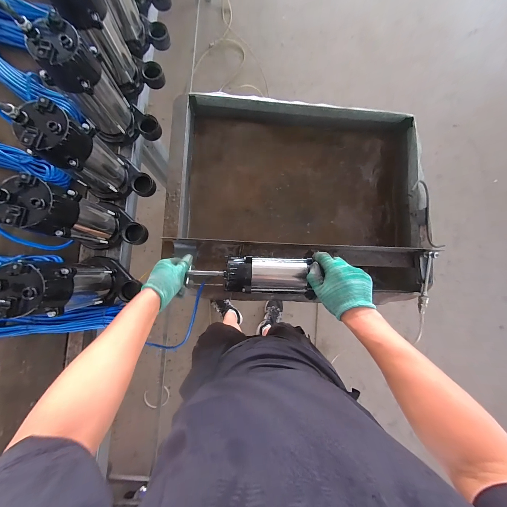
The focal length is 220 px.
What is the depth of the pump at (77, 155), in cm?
47.0
